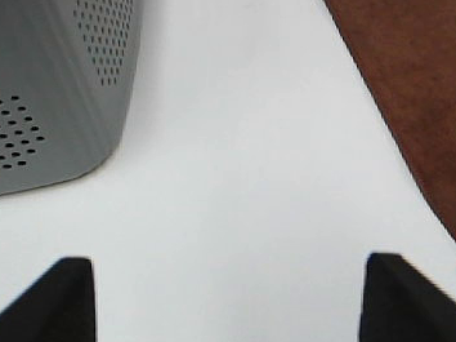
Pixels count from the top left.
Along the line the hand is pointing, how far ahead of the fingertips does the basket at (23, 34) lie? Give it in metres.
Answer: Roughly 0.248 metres.
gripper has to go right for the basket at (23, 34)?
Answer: nope
